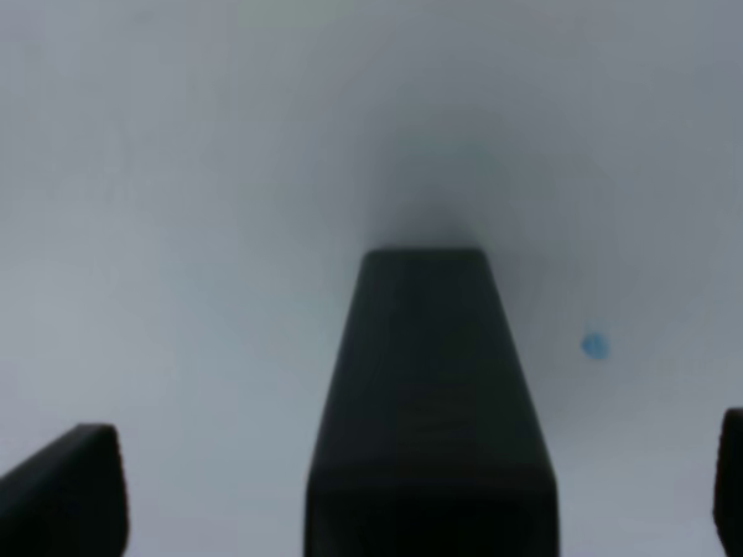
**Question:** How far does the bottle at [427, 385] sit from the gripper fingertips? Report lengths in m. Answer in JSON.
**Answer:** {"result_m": 0.011}

